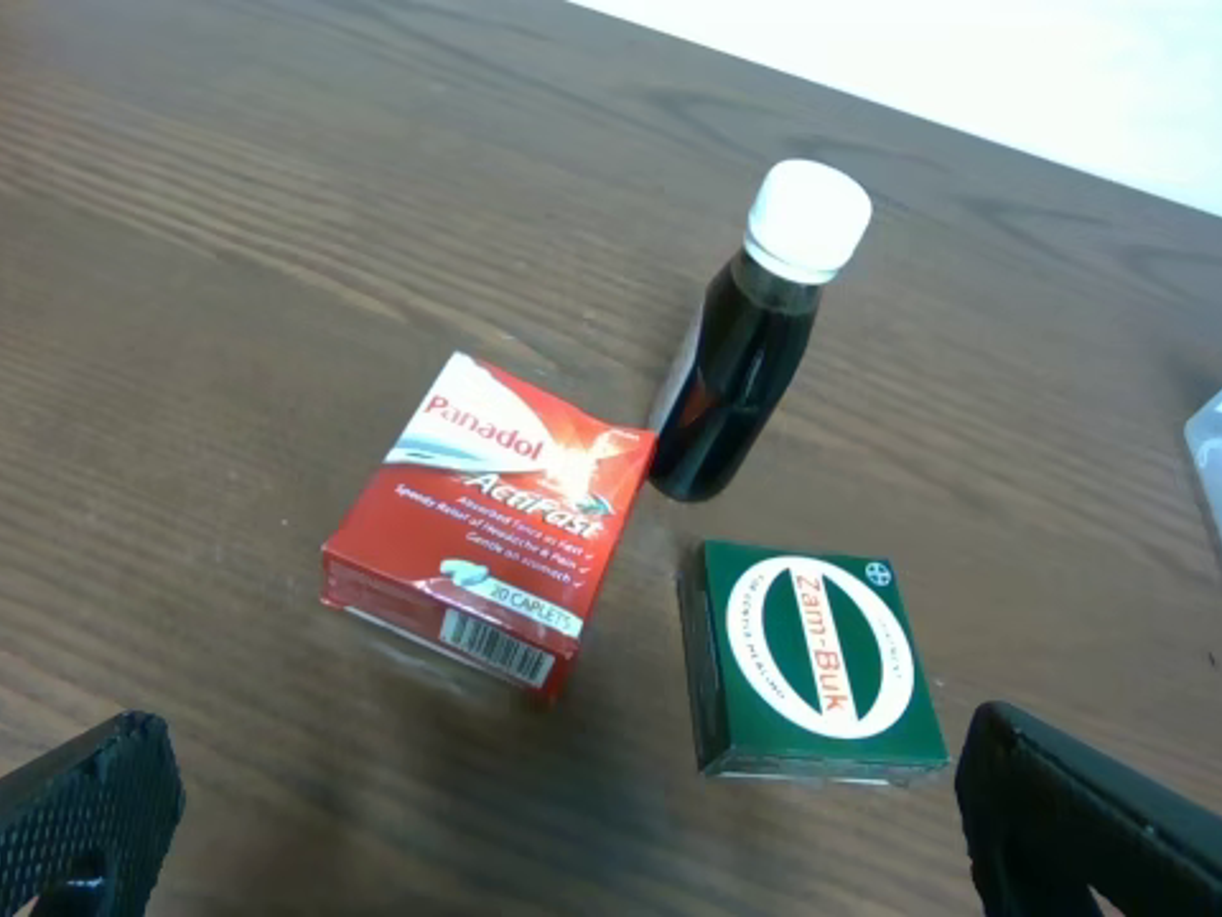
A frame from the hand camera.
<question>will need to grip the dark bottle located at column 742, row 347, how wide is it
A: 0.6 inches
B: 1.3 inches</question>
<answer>B</answer>
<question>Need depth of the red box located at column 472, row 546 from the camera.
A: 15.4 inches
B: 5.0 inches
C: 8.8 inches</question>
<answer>C</answer>
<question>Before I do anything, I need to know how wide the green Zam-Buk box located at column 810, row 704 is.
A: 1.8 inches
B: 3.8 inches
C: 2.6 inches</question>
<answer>C</answer>
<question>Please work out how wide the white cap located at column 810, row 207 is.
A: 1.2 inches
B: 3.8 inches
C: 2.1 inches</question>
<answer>A</answer>
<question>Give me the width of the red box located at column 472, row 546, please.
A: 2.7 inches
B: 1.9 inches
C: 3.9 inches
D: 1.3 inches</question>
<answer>A</answer>
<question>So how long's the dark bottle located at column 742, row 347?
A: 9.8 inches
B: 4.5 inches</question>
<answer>B</answer>
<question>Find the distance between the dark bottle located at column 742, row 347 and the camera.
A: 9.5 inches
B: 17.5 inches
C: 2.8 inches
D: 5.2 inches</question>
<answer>A</answer>
